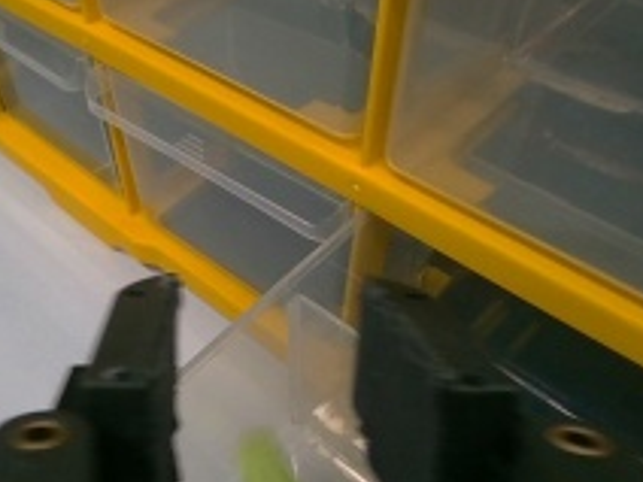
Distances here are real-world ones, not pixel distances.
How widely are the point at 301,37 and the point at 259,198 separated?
5.2cm

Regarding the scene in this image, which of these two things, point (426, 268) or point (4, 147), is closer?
point (426, 268)

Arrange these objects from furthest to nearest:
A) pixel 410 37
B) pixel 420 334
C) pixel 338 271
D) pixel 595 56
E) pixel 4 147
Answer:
1. pixel 4 147
2. pixel 338 271
3. pixel 410 37
4. pixel 595 56
5. pixel 420 334

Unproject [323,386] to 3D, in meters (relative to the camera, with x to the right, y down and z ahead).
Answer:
(0.000, 0.046, 0.208)

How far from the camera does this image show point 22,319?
0.283 metres

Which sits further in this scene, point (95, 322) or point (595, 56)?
point (95, 322)

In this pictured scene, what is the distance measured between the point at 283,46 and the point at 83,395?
0.130m

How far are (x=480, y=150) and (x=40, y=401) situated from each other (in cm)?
19.9

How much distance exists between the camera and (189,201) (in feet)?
0.856

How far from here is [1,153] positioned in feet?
1.191

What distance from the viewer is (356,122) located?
17.8 cm

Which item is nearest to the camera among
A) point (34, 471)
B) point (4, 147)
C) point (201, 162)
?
point (34, 471)

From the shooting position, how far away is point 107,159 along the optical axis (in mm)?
288

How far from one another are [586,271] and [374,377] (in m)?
0.074

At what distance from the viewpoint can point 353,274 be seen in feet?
0.663

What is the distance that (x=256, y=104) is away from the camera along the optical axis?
0.199 meters

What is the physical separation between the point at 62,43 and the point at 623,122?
0.196 m

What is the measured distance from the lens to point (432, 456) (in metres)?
0.080

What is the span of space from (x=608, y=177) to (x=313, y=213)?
0.262 feet

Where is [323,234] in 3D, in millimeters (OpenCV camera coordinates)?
(0, -2, 195)

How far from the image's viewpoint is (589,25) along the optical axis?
0.128 meters

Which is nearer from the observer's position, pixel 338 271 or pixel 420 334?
pixel 420 334

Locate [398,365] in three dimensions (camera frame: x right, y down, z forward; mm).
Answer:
(10, 17, 91)
